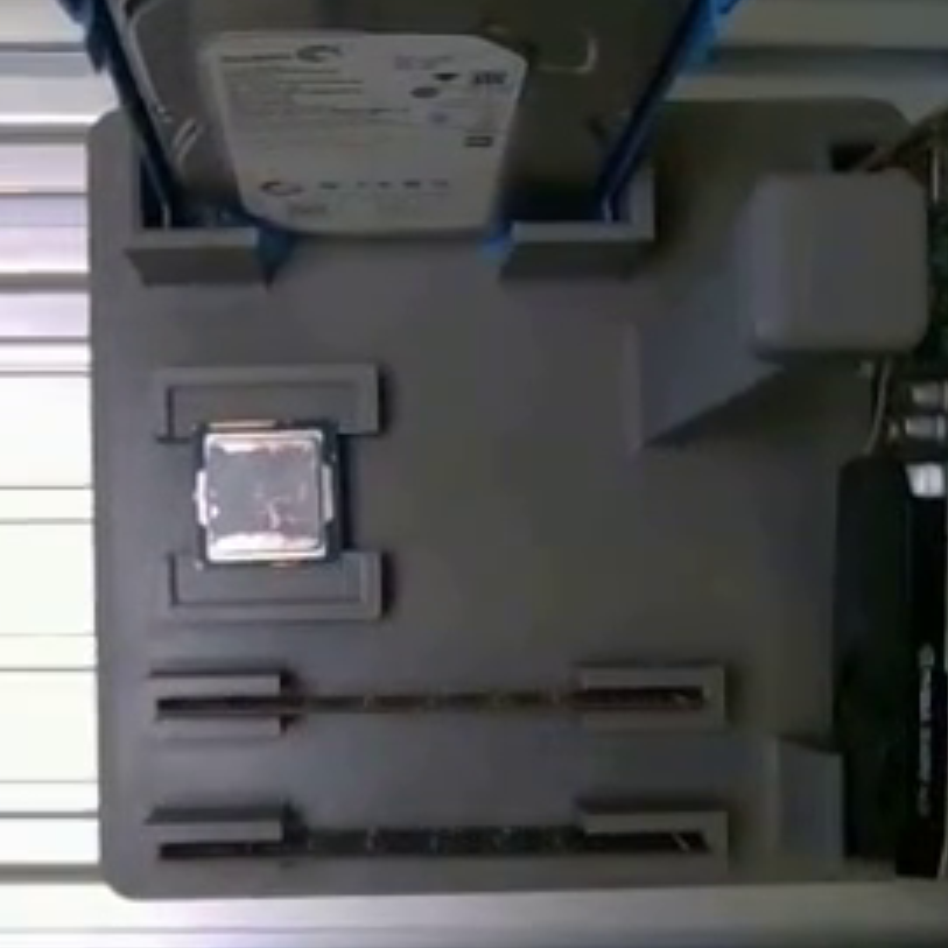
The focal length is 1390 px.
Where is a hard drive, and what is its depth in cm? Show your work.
Pixel: (390, 40)
Opposite edges: (81, 22), (718, 27)
Span in pixels = sqrt((718 - 81)**2 + (27 - 22)**2) = 637 px
True span ~ 11.0 cm
Depth = focal length * true span / span in pixels = 1390 * 11.0 / 637 = 24.0 cm
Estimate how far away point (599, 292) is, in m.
0.360
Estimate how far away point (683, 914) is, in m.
0.368
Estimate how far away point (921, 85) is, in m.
0.367
